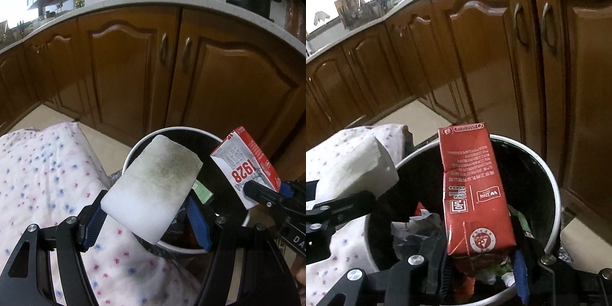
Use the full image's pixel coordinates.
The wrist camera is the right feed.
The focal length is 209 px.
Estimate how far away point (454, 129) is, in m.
0.134
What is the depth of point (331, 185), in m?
0.142
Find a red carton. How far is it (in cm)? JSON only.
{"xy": [475, 185], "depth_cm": 10.9}
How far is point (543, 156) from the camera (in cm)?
60.8
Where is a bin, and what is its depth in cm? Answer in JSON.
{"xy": [555, 206], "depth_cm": 17.2}
